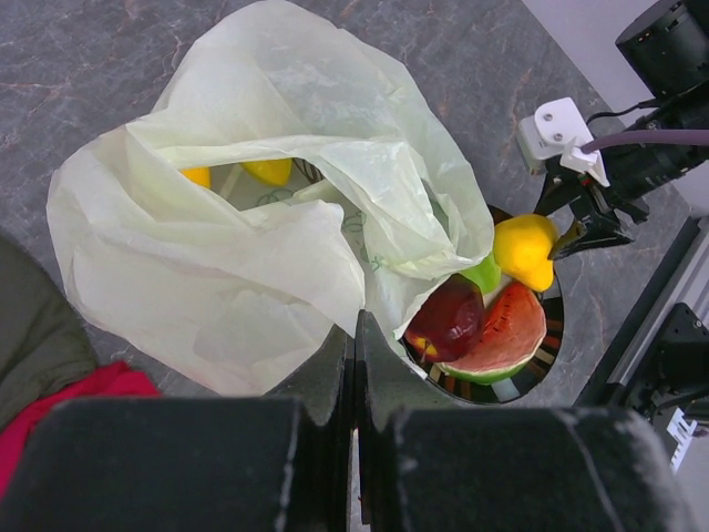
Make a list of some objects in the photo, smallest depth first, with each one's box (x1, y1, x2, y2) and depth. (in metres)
1. dark green cloth: [0, 236, 97, 430]; 0.327 m
2. red cloth: [0, 361, 161, 498]; 0.346 m
3. red apple: [404, 274, 485, 362]; 0.393 m
4. green fruit: [461, 253, 502, 295]; 0.450 m
5. watermelon slice: [439, 282, 546, 385]; 0.458 m
6. black wire basket: [402, 207, 564, 405]; 0.462 m

